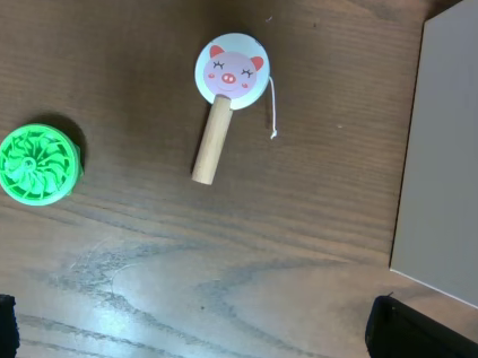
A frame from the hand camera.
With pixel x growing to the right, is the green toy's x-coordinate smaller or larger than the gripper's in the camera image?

smaller

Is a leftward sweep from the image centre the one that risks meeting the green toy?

yes

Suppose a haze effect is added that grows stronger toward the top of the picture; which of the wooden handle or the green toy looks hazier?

the wooden handle

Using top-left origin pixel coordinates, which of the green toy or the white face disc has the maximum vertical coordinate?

the green toy

